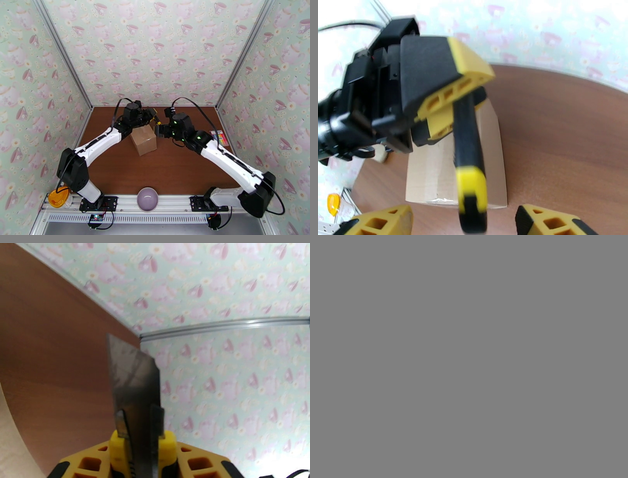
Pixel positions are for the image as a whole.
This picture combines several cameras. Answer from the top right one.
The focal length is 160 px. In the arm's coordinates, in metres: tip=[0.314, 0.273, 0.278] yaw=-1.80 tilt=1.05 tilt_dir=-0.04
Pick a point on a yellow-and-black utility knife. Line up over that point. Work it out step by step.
Yellow-and-black utility knife: pixel (468, 154)
Where the gripper would land: (471, 210)
Error right in the image ≈ 0.003 m
Error up in the image ≈ 0.031 m
Image right, in the arm's axes = (cos(yaw), sin(yaw)) = (cos(-1.80), sin(-1.80)) = (-0.227, -0.974)
Image up, in the arm's axes = (-sin(yaw), cos(yaw)) = (0.974, -0.227)
Move = error right × image right + error up × image up = 0.003 × (-0.227, -0.974) + 0.031 × (0.974, -0.227) = (0.030, -0.010) m
Target = tip + move = (0.314, 0.273) + (0.030, -0.010) = (0.344, 0.263) m
Length of the move = √(0.030² + (-0.010)²) = 0.032 m
Lined up before moving (within 0.02 m)? 0.032 ≥ 0.02, so no
